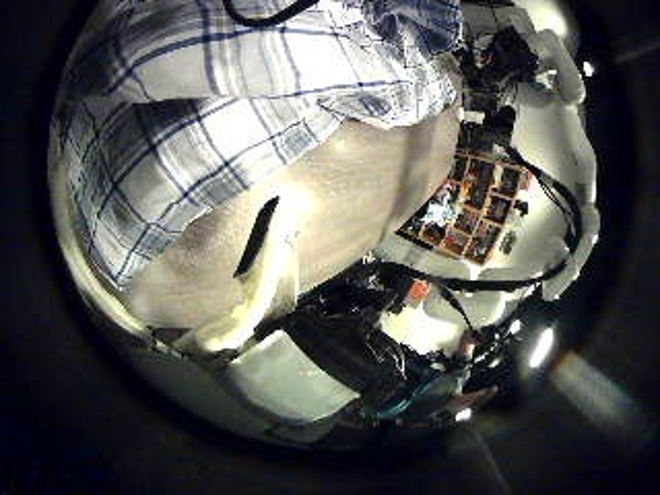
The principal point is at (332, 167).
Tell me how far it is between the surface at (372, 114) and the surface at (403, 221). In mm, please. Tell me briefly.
I get 358 mm.
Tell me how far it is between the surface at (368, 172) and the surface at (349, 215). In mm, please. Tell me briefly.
I get 67 mm.
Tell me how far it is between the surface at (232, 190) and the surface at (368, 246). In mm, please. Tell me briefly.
I get 277 mm.
